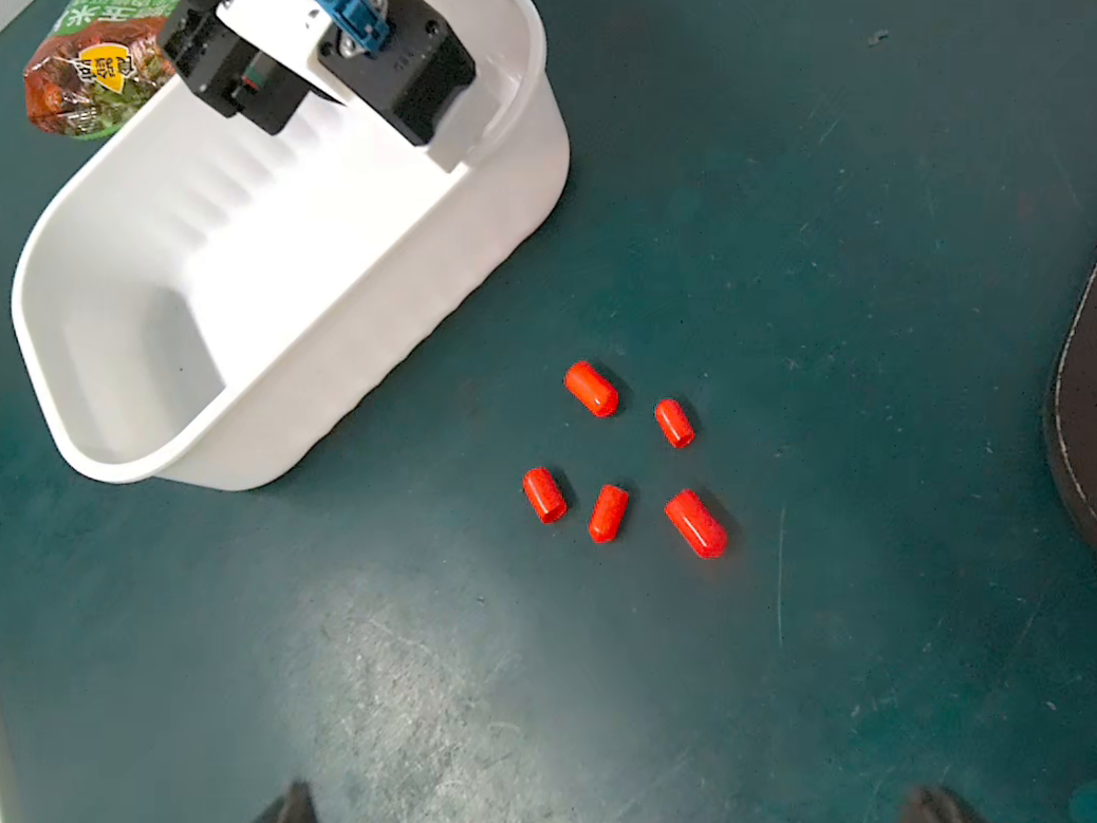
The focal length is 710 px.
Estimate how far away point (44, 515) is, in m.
0.372
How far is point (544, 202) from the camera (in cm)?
32.3
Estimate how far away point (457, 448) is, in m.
0.309
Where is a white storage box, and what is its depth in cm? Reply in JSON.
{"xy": [242, 267], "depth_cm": 38.4}
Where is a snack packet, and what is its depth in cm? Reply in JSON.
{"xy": [101, 69], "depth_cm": 39.6}
